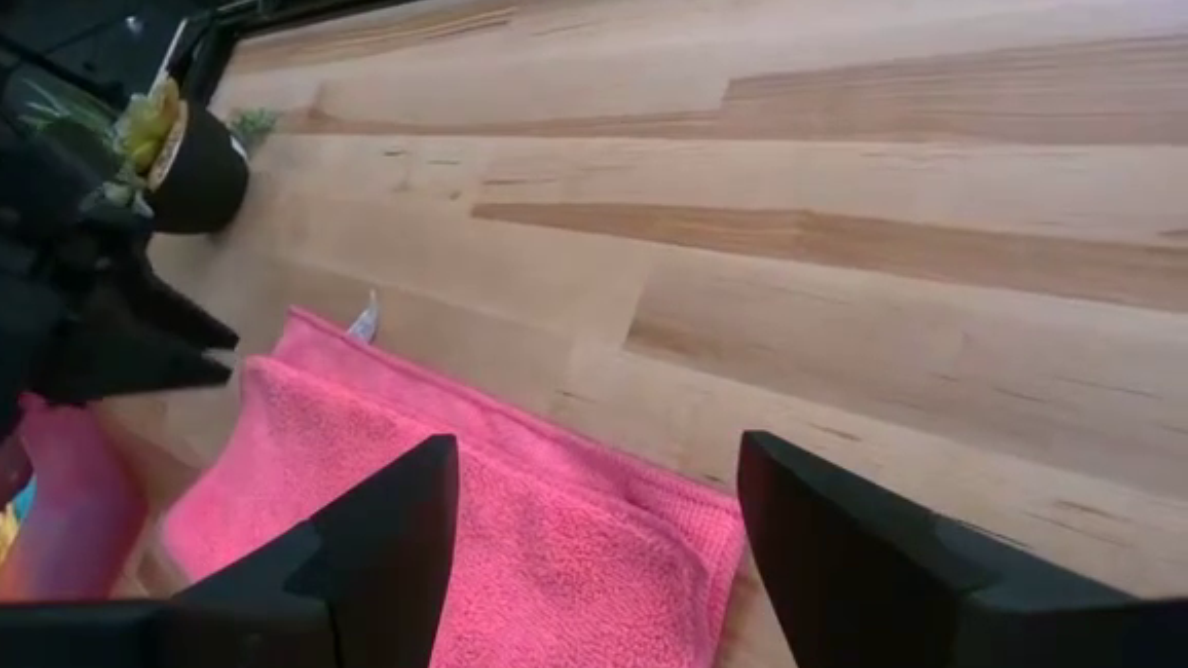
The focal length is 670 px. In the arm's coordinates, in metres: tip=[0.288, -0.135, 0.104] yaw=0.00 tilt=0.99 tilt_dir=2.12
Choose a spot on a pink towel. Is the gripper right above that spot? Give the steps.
Pink towel: at (601, 543)
Where the gripper would land: (826, 544)
Offset right in the picture ≈ -0.075 m
Offset up in the picture ≈ 0.006 m
Picture right, in the arm's axes = (cos(yaw), sin(yaw)) = (cos(0.00), sin(0.00)) = (1.000, 0.000)
Picture up, in the arm's axes = (-sin(yaw), cos(yaw)) = (0.000, 1.000)
Move = offset right · picture right + offset up · picture up = -0.075 · (1.000, 0.000) + 0.006 · (0.000, 1.000) = (-0.075, 0.006) m
New position = tip + move = (0.288, -0.135) + (-0.075, 0.006) = (0.213, -0.129) m
Length of the move = √((-0.075)² + 0.006²) = 0.075 m
Lined up (within 0.02 m)? 0.075 ≥ 0.02, so no
